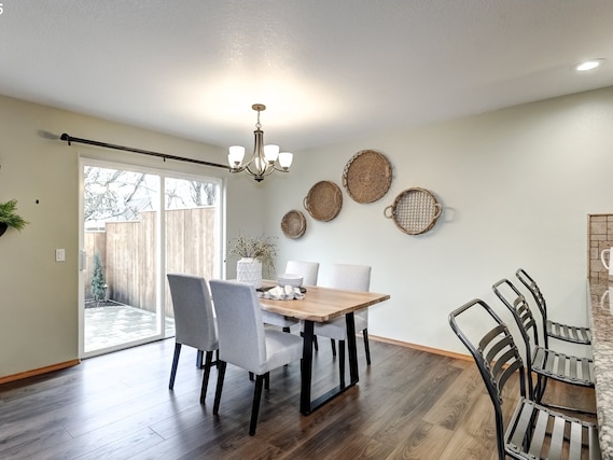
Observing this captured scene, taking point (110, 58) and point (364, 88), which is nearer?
point (110, 58)

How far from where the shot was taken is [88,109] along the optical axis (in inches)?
126

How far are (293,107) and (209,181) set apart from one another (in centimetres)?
194

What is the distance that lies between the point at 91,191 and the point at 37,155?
0.57 metres

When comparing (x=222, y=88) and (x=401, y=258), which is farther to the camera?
(x=401, y=258)

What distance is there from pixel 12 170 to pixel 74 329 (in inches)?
61.5

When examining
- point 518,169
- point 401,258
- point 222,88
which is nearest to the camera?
point 222,88

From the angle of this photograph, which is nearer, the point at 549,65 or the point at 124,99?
the point at 549,65

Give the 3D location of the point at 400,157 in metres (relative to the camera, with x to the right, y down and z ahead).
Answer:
(1.07, -0.83, 3.96)

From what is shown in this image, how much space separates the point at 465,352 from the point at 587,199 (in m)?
1.77

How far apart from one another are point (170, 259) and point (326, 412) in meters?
2.69

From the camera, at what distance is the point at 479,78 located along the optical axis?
2634mm

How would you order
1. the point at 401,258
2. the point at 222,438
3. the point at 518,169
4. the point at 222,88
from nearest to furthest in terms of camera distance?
the point at 222,438, the point at 222,88, the point at 518,169, the point at 401,258

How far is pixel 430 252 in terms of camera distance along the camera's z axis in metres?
3.75

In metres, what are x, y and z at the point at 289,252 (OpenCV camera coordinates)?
(-0.26, 0.33, 5.05)

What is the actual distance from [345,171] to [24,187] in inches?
130

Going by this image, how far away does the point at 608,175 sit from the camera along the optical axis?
2.86 meters

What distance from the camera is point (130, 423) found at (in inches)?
88.7

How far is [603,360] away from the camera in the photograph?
107cm

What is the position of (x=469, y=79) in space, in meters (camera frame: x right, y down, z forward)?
(1.24, -1.15, 2.65)

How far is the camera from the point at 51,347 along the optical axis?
10.3 feet

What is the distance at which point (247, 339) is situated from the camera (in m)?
2.22

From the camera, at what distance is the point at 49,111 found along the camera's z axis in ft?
10.3
